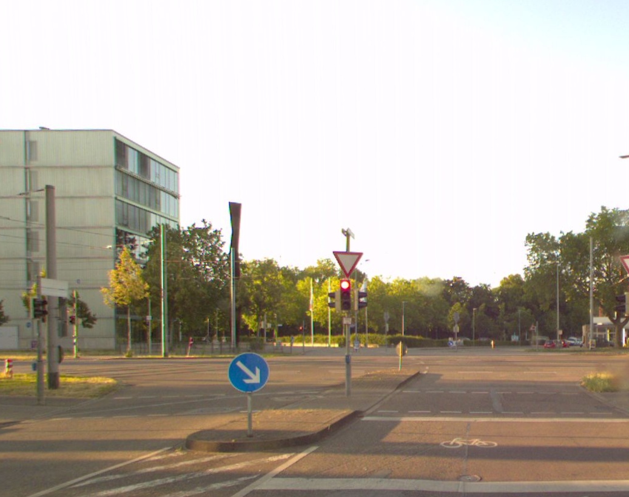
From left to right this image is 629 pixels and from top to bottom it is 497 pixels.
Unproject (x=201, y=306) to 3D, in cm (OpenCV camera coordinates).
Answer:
(-1271, 724, 7772)

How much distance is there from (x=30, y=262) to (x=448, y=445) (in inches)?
3256

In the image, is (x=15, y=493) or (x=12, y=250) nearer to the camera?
(x=15, y=493)

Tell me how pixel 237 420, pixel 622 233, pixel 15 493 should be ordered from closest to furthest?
pixel 15 493 → pixel 237 420 → pixel 622 233

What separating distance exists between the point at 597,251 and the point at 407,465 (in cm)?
7209

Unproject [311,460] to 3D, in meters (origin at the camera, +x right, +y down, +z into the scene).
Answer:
(-0.03, 2.60, 7.36)

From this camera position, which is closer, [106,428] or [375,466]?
[375,466]

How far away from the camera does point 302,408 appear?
1244 centimetres

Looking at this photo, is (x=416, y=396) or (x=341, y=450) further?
(x=416, y=396)

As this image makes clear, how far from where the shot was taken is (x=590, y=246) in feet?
199

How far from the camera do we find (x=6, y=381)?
24.6 m

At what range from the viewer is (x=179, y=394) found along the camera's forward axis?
19.3 meters

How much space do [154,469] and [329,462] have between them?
2.05 metres

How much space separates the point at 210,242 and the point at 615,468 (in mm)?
80632

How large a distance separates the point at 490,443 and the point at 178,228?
8133 centimetres

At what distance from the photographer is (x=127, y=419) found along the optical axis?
13.8 metres

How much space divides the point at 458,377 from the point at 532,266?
48907 mm

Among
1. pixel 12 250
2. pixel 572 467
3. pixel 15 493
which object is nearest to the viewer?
pixel 572 467

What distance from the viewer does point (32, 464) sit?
8765mm

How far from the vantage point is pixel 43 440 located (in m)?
10.9

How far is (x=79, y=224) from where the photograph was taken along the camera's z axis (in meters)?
82.3

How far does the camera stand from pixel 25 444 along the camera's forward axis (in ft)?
35.3

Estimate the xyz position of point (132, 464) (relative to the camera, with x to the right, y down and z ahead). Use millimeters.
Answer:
(-2211, 2737, 8099)
